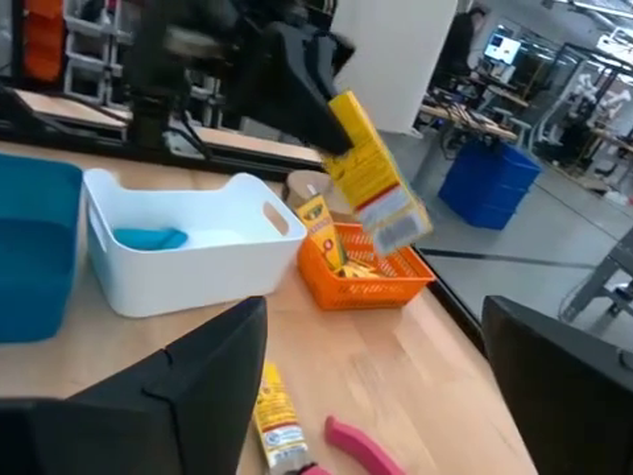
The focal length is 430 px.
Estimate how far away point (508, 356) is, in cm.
9.3
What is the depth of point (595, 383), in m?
0.067
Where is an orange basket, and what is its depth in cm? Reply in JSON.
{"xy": [340, 294], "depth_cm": 47.8}
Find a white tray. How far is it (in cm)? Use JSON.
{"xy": [230, 264], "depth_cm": 40.2}
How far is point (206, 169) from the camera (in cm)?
65.9
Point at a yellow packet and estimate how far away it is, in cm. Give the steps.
Position in the image: (364, 172)
Endpoints: (340, 190), (392, 158)
Size in pixels = √((392 - 340)² + (190 - 158)²) = 61 px
Physical size ≈ 3.8 cm
Distance = focal length · physical size / size in pixels = 430 · 3.8 / 61 = 26.8 cm
